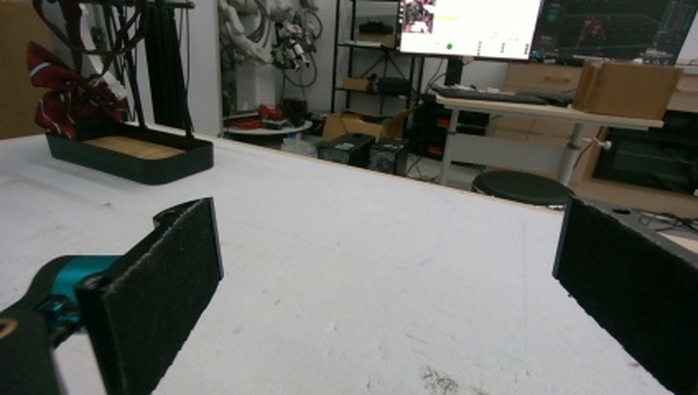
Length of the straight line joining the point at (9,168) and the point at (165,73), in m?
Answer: 1.03
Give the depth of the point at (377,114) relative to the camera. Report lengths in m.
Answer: 3.32
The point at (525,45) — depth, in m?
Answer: 1.56
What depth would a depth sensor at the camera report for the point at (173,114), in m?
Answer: 1.39
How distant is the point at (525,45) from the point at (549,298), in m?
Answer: 1.63
